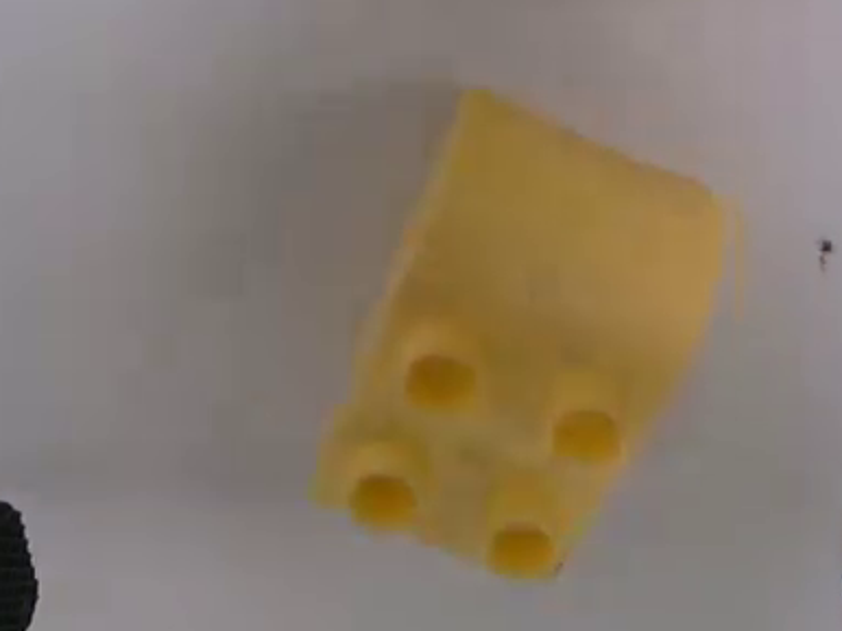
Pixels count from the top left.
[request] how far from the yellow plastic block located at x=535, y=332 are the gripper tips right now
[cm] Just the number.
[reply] 3
